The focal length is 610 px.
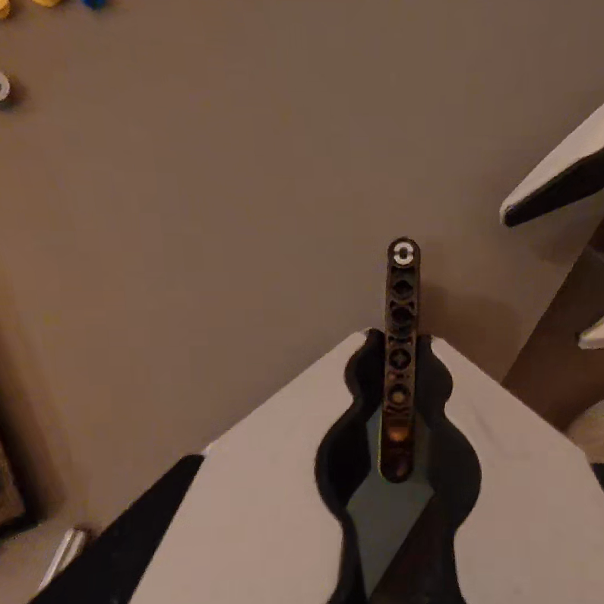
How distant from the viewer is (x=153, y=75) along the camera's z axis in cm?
16.8

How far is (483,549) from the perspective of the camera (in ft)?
0.24

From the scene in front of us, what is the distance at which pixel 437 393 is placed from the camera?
116 mm

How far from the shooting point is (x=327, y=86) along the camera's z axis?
18.0 cm

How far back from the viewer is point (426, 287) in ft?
0.57

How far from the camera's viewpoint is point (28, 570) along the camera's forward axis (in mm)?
133

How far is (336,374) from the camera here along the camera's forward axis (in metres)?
0.12
